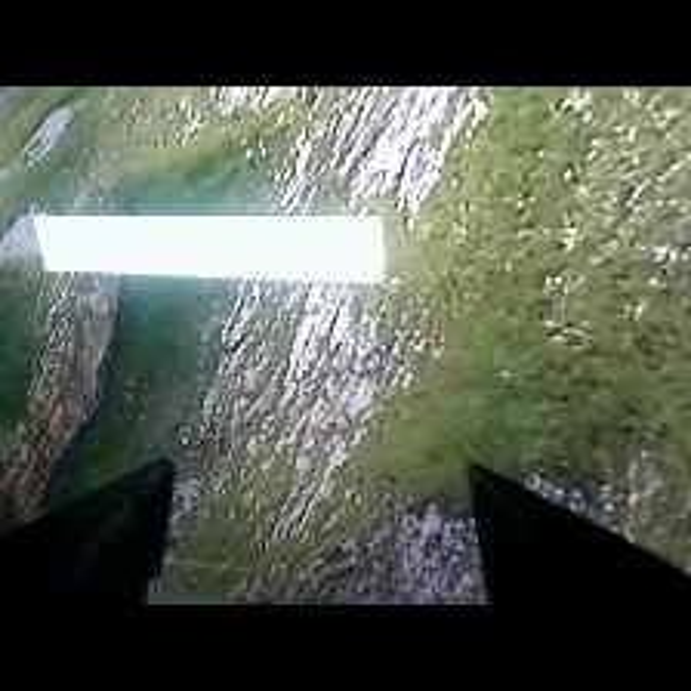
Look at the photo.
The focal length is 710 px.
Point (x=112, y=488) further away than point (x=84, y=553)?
Yep
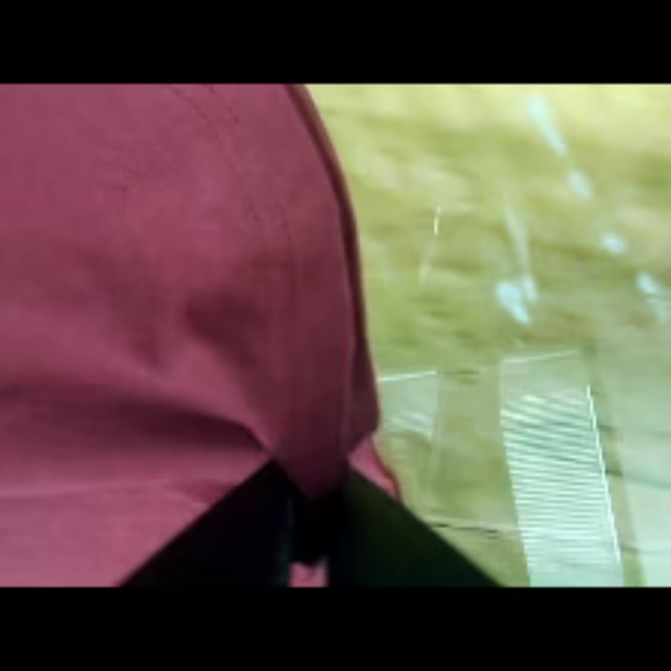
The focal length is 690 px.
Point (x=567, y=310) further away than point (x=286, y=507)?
Yep
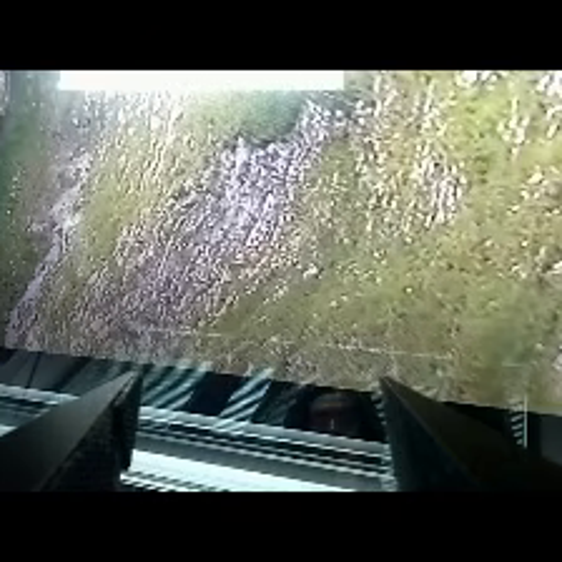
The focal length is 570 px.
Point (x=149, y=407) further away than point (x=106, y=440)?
Yep
